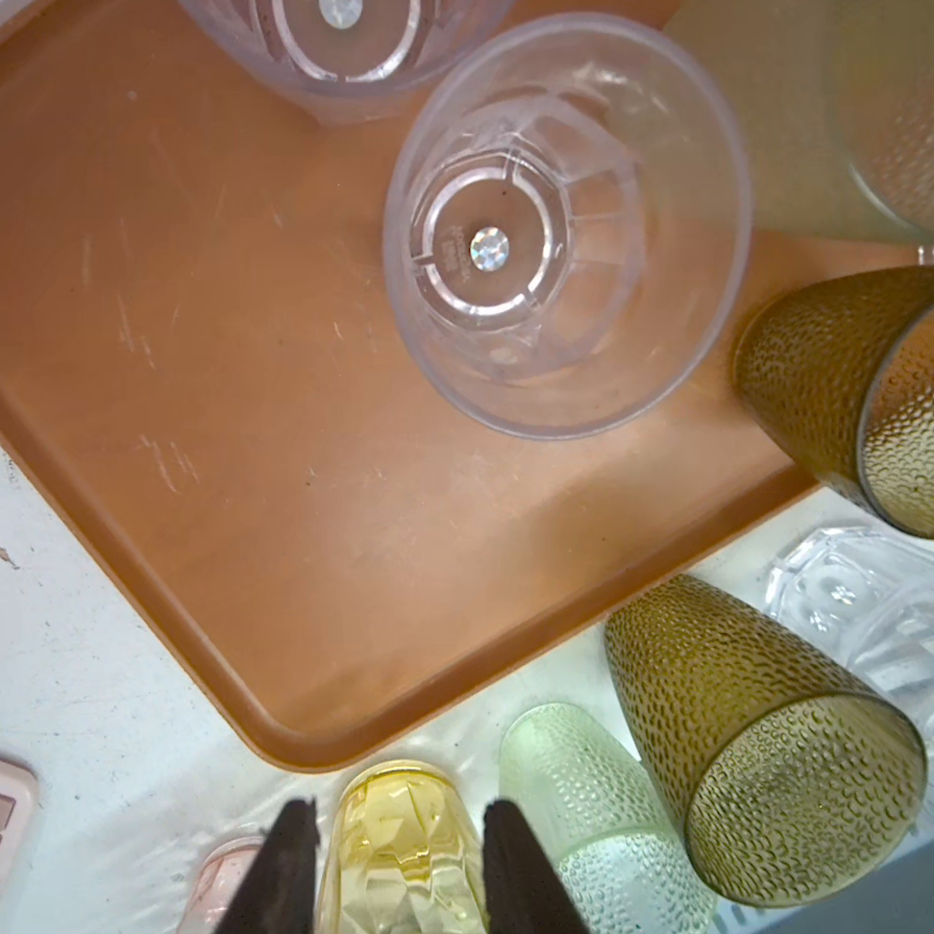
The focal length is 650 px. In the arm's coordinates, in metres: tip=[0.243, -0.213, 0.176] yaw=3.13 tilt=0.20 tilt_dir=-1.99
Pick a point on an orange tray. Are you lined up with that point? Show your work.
Orange tray: pixel (115, 229)
Going straight down, the gripper lands at: (357, 492)
Error right in the image ≈ -0.079 m
Error up in the image ≈ 0.090 m
Image right, in the arm's axes = (cos(yaw), sin(yaw)) = (cos(3.13), sin(3.13)) = (-1.000, 0.012)
Image up, in the arm's axes = (-sin(yaw), cos(yaw)) = (-0.012, -1.000)
Move = error right * image right + error up * image up = -0.079 * (-1.000, 0.012) + 0.090 * (-0.012, -1.000) = (0.078, -0.091) m
New position = tip + move = (0.243, -0.213) + (0.078, -0.091) = (0.321, -0.304) m
Distance to move = sqrt(0.078^2 + (-0.091)^2) = 0.120 m
Lined up (within 0.02 m)? 0.120 >= 0.02, so no
